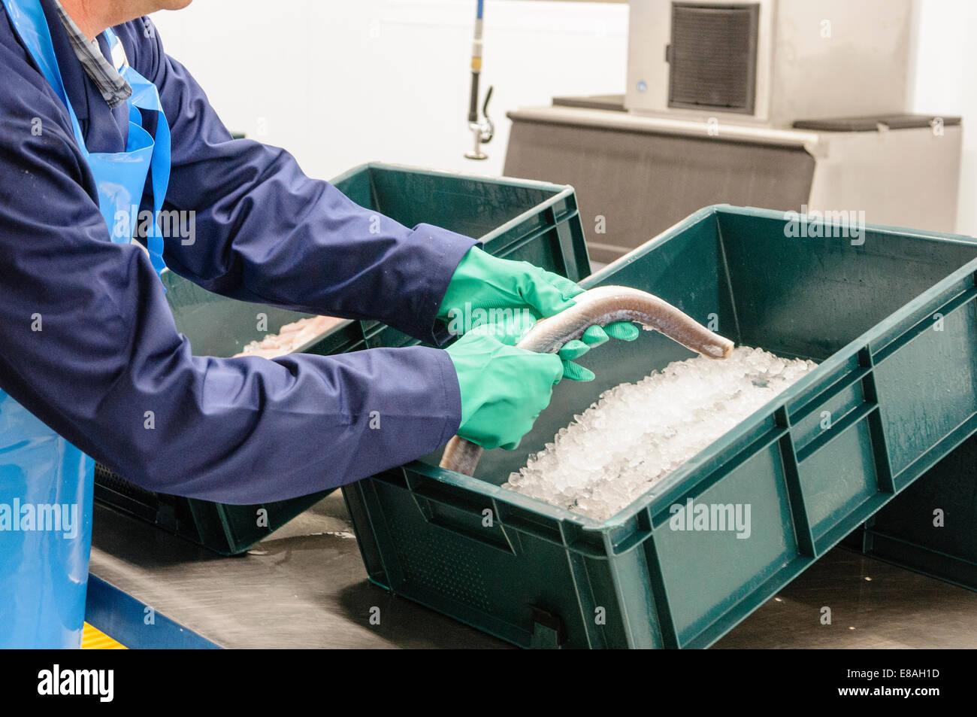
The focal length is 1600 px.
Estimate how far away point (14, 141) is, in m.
1.361
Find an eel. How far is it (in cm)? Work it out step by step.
Pixel: (601, 316)
Edges: (443, 457), (668, 304)
Apparent size = sqrt((668 - 443)^2 + (457 - 304)^2) = 272 px
Physical size: about 28.5 cm
Depth = focal length * physical size / apparent size = 1600 * 28.5 / 272 = 167.6 cm
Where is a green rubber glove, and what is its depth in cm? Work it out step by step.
Pixel: (518, 299)
Edges: (452, 277), (631, 341)
Apparent size = sqrt((631 - 452)^2 + (341 - 277)^2) = 190 px
Physical size: about 20.9 cm
Depth = focal length * physical size / apparent size = 1600 * 20.9 / 190 = 176.0 cm
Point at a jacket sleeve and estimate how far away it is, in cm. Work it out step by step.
Pixel: (287, 221)
Edges: (120, 36), (443, 335)
Apparent size = sqrt((443 - 120)^2 + (335 - 36)^2) = 440 px
Physical size: about 49.1 cm
Depth = focal length * physical size / apparent size = 1600 * 49.1 / 440 = 178.5 cm
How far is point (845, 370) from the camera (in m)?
1.563
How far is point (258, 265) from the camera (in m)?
1.775
